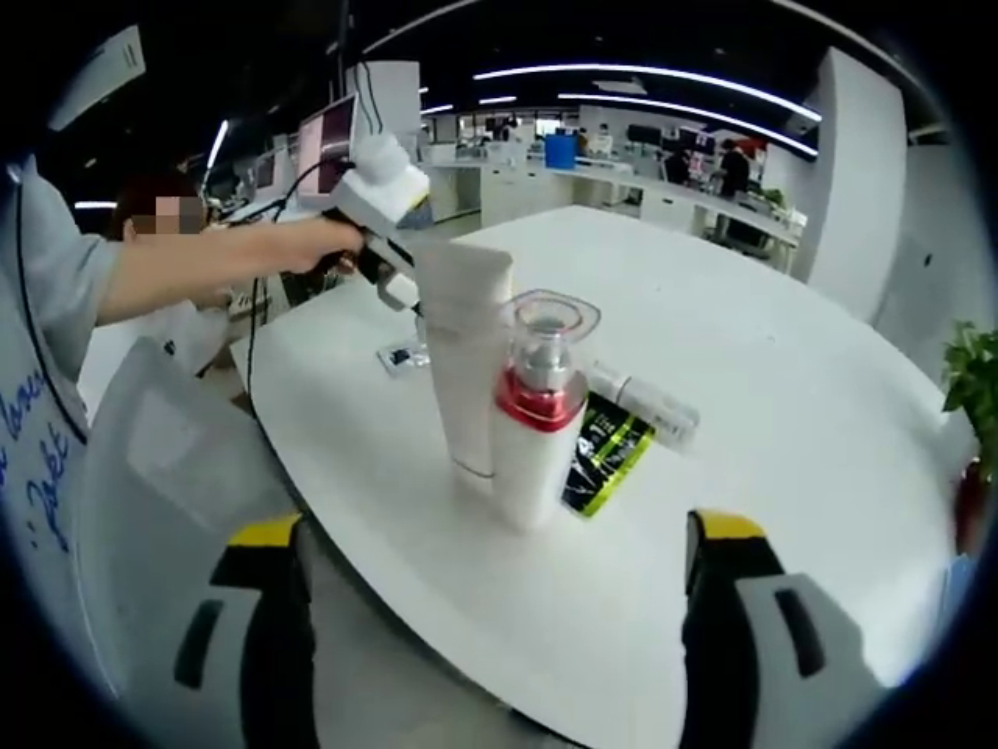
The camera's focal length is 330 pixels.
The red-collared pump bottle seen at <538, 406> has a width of 0.042 m.
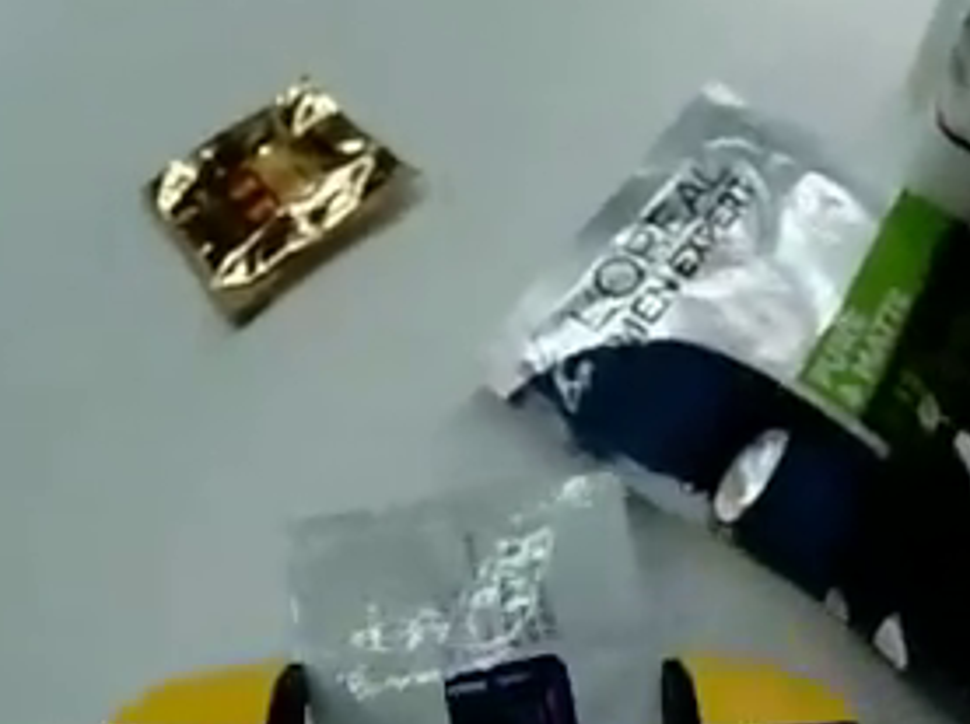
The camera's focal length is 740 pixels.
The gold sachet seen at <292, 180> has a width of 0.061 m.
